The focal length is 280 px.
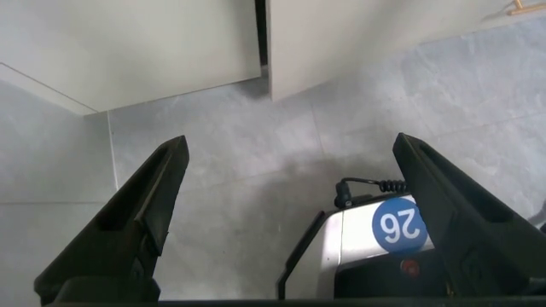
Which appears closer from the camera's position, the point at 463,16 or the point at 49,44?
the point at 49,44

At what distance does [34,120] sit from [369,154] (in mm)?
760

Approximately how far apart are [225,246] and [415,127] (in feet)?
2.027

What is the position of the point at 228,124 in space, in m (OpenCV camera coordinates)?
(-0.123, -0.091, 0.775)

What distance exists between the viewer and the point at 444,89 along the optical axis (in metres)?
0.806

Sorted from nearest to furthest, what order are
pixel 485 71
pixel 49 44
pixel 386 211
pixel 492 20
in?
pixel 49 44, pixel 386 211, pixel 492 20, pixel 485 71

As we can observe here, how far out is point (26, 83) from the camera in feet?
1.591

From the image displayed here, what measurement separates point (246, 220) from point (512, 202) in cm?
72.3

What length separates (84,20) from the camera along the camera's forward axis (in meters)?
0.358

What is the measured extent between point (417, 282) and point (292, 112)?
1.639 ft

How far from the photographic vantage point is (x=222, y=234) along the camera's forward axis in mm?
727

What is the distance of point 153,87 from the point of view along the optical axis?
61.3cm

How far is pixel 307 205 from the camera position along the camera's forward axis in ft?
2.437

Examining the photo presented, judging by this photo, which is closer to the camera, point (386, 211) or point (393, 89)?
point (386, 211)

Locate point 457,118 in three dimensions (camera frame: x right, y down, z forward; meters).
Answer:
(0.530, -0.108, 0.795)

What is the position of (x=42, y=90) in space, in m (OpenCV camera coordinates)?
(-0.432, -0.123, 0.518)

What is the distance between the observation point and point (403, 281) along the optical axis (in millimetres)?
476

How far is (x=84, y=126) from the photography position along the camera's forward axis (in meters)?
0.657

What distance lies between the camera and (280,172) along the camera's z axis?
0.756 meters

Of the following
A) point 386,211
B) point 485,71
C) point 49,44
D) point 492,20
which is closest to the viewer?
point 49,44

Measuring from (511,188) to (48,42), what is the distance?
3.505 ft

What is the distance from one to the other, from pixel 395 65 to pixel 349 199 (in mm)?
498

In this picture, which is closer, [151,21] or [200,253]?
[151,21]
